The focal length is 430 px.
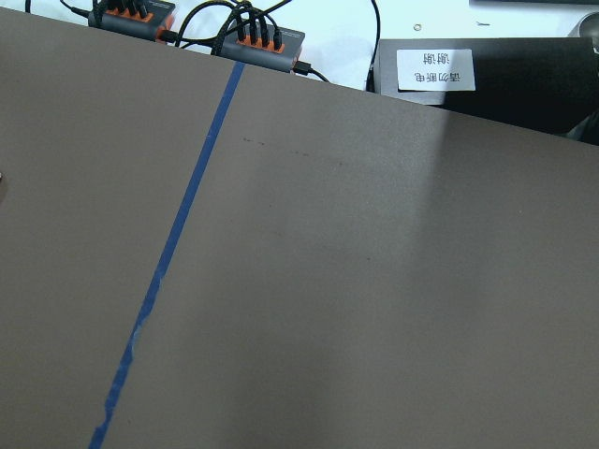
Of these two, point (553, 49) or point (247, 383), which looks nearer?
point (247, 383)

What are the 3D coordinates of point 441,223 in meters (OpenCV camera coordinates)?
(0.126, 0.000, 0.387)

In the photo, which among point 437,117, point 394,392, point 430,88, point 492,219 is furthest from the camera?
point 430,88

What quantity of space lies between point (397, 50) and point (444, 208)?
0.191 metres

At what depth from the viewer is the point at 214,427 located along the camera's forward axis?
354 millimetres

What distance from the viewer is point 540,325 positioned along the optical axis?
1.190 feet

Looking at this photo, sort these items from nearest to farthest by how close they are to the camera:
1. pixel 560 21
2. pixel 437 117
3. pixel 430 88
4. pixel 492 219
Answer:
pixel 492 219
pixel 437 117
pixel 430 88
pixel 560 21

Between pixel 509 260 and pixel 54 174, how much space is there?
1.403 feet

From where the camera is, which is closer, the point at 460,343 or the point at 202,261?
the point at 460,343

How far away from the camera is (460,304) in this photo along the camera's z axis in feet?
1.213

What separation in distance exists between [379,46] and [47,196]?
0.373 metres

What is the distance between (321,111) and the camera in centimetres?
41.8

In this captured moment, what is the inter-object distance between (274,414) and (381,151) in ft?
0.822

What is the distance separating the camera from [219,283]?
1.256 ft

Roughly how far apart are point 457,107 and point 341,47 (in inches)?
6.97

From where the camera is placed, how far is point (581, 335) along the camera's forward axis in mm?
359

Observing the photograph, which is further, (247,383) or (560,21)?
(560,21)

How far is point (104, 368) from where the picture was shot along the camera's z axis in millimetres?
370

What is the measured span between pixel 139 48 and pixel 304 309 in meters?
0.313

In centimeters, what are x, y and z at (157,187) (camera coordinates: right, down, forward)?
(-13.5, -3.3, 40.7)

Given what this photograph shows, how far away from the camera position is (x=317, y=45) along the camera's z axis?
0.549m

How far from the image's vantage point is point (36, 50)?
45.0cm

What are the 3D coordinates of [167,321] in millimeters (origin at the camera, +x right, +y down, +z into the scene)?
(-116, 86, 377)
